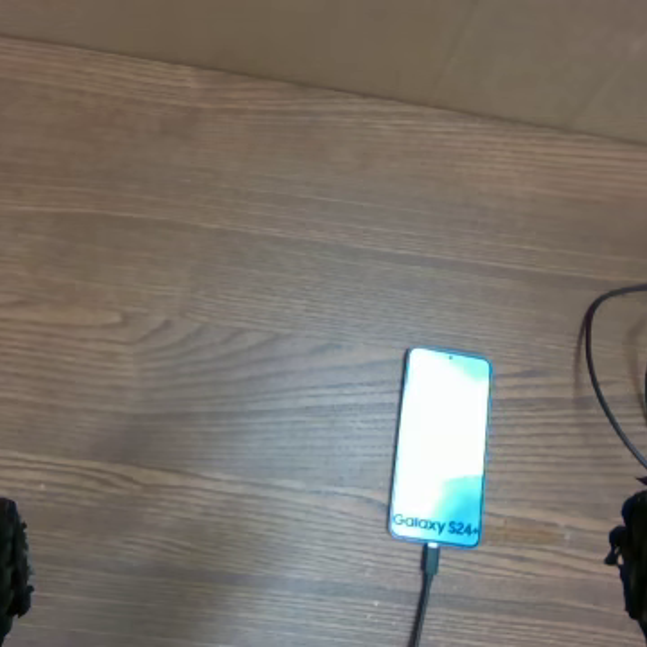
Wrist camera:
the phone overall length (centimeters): 15.9
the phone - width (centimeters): 7.5
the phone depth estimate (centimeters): 49.1
